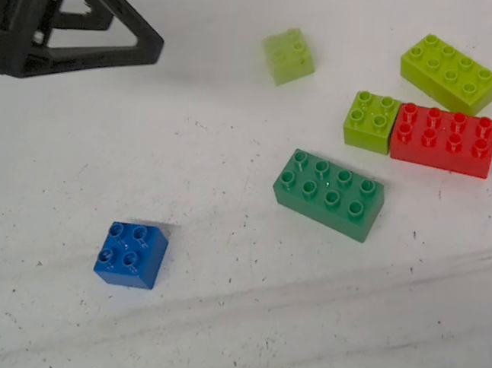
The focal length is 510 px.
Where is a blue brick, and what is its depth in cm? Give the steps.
Location: (134, 247)
Opposite edges: (104, 245), (160, 264)
Size in the image = sqrt((160 - 104)^2 + (264 - 245)^2) = 59 px
Physical size ≈ 3.5 cm
Distance from the camera = focal length * physical size / size in the image = 510 * 3.5 / 59 = 30.3 cm
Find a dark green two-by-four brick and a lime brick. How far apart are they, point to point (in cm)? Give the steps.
Dark green two-by-four brick: at (322, 190), depth ≈ 32.1 cm
Lime brick: at (439, 69), depth ≈ 36.5 cm
Gap in the image plane ≈ 11.4 cm
Depth gap = 36.5 - 32.1 = 4.4 cm
Distance = sqrt(gap in the image plane^2 + depth gap^2) = sqrt(11.4^2 + 4.4^2) = 12.2 cm
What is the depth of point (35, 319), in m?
0.315
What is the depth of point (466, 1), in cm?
43.0
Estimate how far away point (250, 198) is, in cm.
34.7
